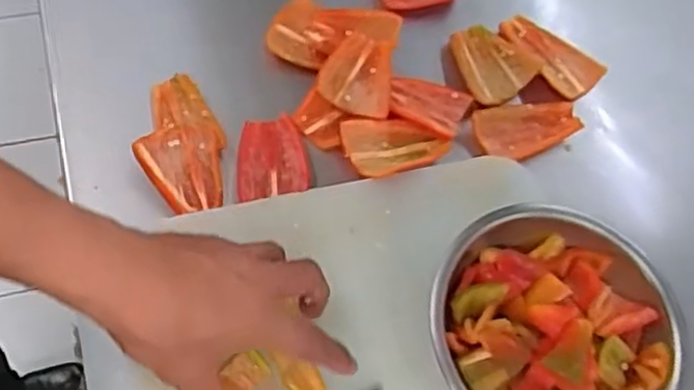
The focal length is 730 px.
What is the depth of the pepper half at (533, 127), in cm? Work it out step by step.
Edges: (471, 133), (583, 128)
Physical size ~ 8.8 cm
Size in pixels = sqrt((583 - 471)**2 + (133 - 128)**2) = 112 px
Depth = focal length * physical size / size in pixels = 730 * 8.8 / 112 = 57.4 cm
